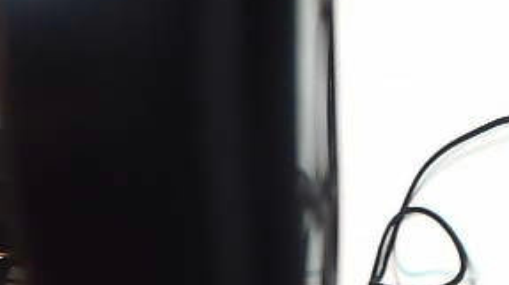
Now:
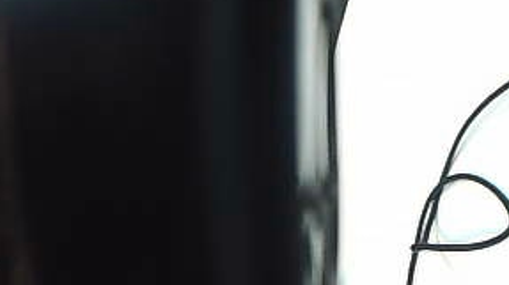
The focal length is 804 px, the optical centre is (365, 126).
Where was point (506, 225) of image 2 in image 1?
[457, 269]
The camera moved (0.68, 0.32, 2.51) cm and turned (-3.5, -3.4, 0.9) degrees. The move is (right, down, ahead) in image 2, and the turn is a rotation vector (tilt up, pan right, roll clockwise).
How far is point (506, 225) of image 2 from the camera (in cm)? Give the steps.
Match in image 1: (457, 269)
Lens distortion: small
Without the rotation = (457, 269) rotated by (3.5, 3.4, -0.9) degrees = (507, 218)
Shift in y = 218 - 225 = -7 px, too small to triangulate
Estimated depth ~ 39.5 cm
